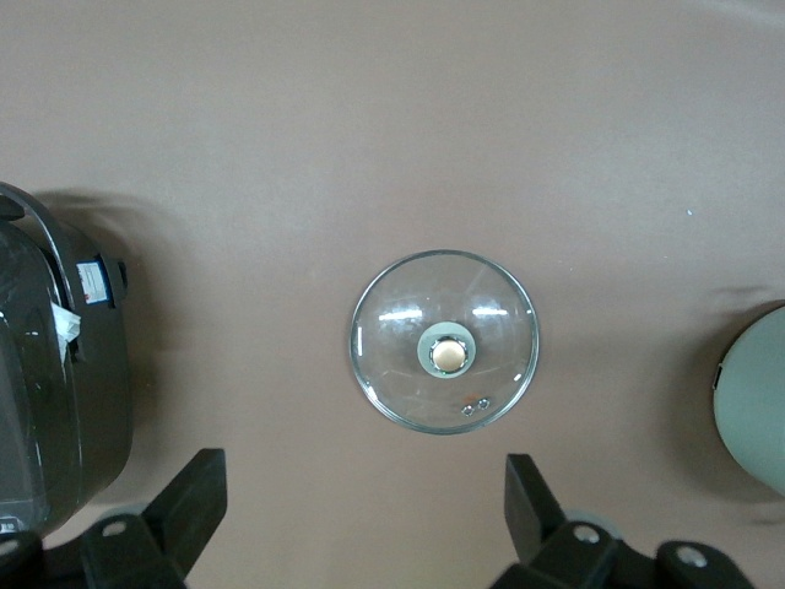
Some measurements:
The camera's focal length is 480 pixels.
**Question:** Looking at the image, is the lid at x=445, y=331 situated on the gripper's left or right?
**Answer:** right

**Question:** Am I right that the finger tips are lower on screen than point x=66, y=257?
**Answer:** yes

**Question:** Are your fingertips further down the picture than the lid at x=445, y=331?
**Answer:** yes

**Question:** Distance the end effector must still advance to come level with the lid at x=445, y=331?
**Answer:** 40.2 centimetres

